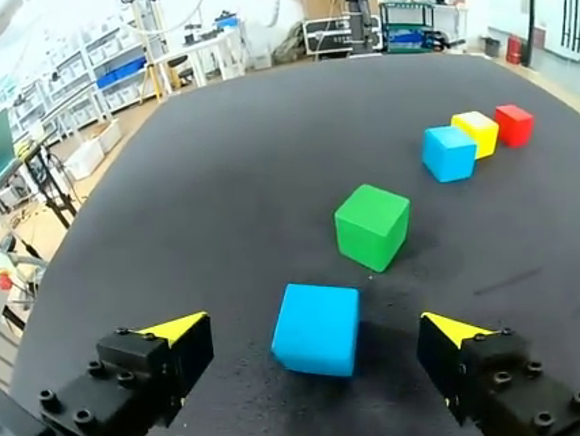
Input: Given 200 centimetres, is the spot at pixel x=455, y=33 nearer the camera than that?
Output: No
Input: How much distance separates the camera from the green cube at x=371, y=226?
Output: ~13.3 centimetres
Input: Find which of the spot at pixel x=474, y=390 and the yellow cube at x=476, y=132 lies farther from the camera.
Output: The yellow cube at x=476, y=132
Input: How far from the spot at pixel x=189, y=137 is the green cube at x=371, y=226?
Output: ~27.1 centimetres
